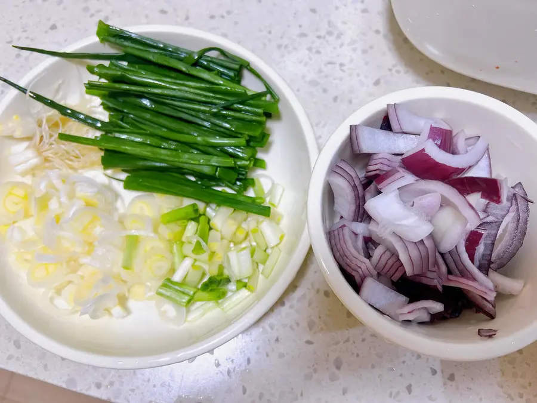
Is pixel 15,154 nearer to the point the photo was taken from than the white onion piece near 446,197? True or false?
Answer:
false
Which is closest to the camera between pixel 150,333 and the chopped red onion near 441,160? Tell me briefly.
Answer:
It looks like the chopped red onion near 441,160 is nearer.
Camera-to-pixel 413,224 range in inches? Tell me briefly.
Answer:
Roughly 14.1 inches from the viewpoint.
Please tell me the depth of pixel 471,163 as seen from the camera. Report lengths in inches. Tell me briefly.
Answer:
Around 15.1 inches.
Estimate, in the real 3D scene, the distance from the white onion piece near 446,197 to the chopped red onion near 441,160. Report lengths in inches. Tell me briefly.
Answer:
0.9 inches or so.
